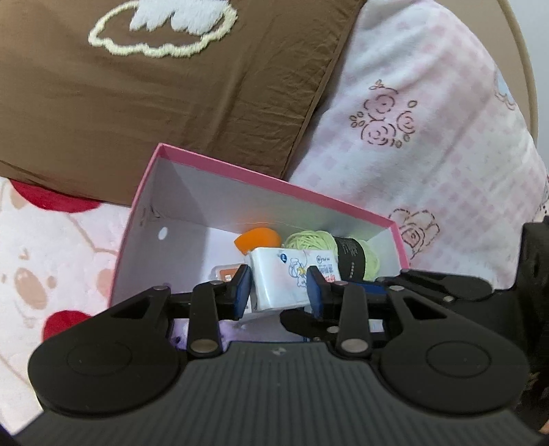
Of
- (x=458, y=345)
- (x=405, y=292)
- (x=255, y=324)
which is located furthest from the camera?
(x=255, y=324)

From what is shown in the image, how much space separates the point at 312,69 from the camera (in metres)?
0.223

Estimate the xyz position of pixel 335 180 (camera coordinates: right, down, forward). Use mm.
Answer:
(66, -43, 286)

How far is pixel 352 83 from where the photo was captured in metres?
0.259

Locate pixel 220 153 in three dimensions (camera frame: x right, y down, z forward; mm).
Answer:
(-52, -60, 233)

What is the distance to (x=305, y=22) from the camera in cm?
19.7

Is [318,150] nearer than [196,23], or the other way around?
[196,23]

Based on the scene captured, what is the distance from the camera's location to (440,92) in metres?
0.216

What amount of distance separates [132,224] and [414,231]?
0.333 metres

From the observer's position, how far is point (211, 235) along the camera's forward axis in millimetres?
291

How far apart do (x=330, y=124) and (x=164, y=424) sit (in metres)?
0.297

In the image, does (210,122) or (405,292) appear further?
(210,122)

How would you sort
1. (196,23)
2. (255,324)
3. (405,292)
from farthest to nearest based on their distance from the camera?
(255,324) → (196,23) → (405,292)

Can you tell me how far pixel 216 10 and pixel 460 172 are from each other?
339 mm

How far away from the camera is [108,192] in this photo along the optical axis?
23.0 cm

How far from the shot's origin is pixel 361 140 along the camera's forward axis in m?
0.266

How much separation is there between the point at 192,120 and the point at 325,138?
152 mm

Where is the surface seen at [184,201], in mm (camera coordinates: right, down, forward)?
(-93, -17, 252)

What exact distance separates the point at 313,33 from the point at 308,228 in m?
0.212

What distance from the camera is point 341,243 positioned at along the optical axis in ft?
0.927

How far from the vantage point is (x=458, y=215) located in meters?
0.310

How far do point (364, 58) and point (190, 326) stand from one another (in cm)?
30.0

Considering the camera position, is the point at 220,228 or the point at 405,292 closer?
the point at 405,292
